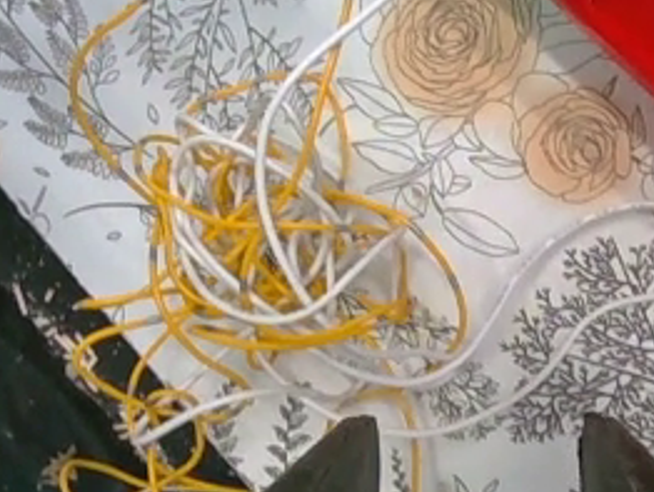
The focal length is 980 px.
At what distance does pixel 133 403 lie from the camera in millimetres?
268

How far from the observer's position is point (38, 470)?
10.83 inches

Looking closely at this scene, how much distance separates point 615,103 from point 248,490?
13.1 centimetres

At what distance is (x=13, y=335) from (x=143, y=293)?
4.8cm

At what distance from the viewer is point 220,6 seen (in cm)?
26.9

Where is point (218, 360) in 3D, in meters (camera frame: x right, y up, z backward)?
(-0.026, -0.029, -0.253)

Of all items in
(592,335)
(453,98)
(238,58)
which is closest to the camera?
(592,335)

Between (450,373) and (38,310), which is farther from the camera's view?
(38,310)

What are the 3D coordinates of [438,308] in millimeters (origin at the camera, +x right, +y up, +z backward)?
(27, -15, -231)

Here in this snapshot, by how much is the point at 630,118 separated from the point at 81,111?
0.485 feet

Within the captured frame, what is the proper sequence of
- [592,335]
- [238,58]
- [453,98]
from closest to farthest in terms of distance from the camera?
[592,335]
[453,98]
[238,58]

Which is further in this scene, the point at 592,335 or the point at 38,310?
the point at 38,310

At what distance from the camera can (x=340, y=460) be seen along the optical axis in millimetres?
119

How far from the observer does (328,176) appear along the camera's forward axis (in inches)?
9.77

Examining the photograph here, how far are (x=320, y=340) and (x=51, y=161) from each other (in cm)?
9.8

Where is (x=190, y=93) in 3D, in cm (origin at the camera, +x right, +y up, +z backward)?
(-3.4, 3.9, -26.8)

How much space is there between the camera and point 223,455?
9.76 inches

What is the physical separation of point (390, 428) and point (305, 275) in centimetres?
4.2

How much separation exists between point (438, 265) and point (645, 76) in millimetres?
69

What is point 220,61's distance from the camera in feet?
0.873

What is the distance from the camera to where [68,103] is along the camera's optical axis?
0.929 feet

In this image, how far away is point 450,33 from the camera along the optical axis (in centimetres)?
24.1
